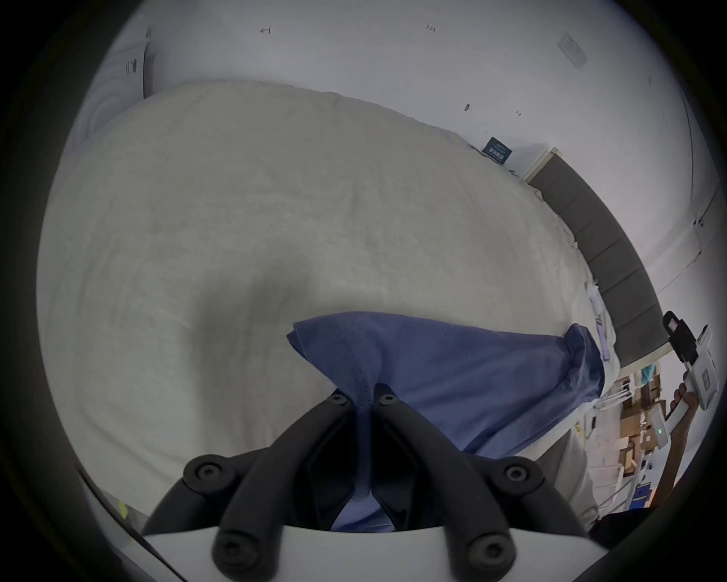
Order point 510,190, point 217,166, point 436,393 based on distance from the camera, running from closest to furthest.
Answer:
1. point 436,393
2. point 217,166
3. point 510,190

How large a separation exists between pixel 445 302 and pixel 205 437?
0.887 ft

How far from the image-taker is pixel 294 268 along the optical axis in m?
0.195

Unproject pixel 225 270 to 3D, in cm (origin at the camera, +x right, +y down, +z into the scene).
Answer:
(-12.6, -2.0, 17.0)

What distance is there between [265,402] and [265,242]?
0.483ft

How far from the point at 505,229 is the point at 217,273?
0.534m

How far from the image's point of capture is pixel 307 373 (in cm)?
15.7

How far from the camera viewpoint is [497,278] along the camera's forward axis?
1.013 ft

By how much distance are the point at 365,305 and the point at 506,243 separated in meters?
0.363

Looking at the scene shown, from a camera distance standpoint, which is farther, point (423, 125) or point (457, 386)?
point (423, 125)

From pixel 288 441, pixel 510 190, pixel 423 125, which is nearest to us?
pixel 288 441

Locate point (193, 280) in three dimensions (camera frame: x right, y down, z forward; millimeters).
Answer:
(-153, -10, 153)

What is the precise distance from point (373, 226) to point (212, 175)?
0.227 m

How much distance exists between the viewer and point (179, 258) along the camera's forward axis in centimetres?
15.5

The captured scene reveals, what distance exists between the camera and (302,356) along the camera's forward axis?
0.161m

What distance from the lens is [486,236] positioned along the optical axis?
0.355m

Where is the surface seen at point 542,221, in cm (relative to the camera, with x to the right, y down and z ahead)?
(67.0, -26.3, 59.8)

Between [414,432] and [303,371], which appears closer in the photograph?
[414,432]

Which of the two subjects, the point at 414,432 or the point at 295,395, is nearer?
the point at 414,432

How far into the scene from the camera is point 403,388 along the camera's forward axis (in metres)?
0.152

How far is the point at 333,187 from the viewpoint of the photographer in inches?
10.47

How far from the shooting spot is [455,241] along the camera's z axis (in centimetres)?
30.6

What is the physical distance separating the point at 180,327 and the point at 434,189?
1.413 ft
